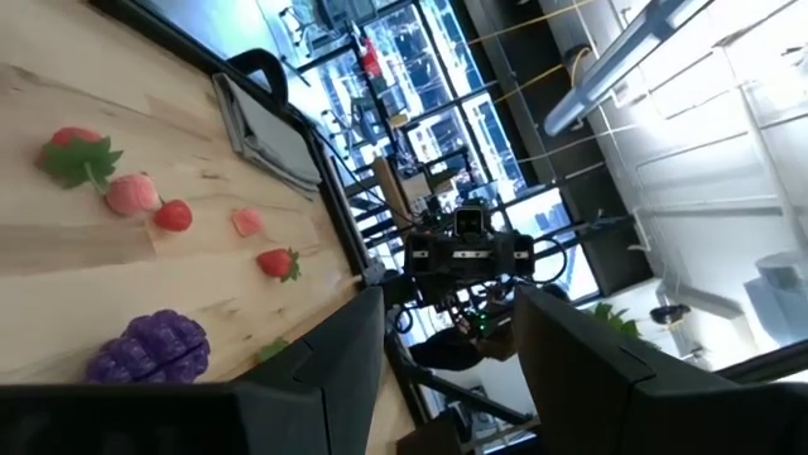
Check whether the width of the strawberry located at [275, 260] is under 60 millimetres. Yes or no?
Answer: yes
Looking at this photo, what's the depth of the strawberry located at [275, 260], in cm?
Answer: around 43.8 centimetres
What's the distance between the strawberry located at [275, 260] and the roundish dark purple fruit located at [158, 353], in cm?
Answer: around 22.5 centimetres
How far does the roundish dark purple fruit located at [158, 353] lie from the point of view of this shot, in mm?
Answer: around 215 millimetres
